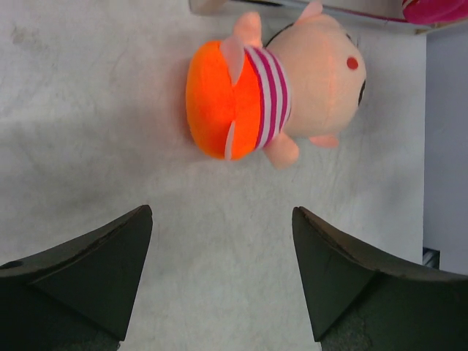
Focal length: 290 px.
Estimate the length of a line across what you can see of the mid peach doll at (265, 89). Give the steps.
Real size ≈ 14.8 cm
Endpoints: (186, 103), (366, 73)
Size in the image = √((366 - 186)² + (103 - 73)²) = 182 px
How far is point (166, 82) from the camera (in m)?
0.233
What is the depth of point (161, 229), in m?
0.245
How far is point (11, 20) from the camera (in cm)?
17.1
